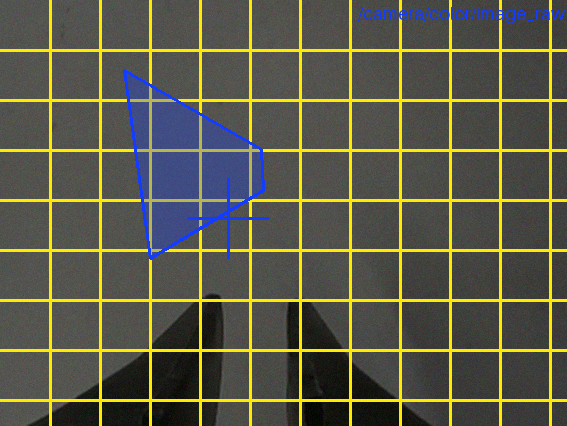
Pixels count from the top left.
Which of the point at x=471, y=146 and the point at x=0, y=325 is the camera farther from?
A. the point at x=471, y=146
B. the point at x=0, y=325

B. the point at x=0, y=325

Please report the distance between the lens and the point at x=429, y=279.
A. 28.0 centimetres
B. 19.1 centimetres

B. 19.1 centimetres

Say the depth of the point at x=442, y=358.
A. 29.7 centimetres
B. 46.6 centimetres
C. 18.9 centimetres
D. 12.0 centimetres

C. 18.9 centimetres

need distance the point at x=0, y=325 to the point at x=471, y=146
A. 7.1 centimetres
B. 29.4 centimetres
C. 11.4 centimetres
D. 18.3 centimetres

D. 18.3 centimetres

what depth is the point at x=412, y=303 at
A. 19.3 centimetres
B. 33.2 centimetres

A. 19.3 centimetres

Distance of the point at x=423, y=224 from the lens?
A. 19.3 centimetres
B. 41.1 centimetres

A. 19.3 centimetres

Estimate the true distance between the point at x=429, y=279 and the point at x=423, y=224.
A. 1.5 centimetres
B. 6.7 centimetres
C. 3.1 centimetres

A. 1.5 centimetres

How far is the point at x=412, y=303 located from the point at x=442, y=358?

1.6 centimetres.

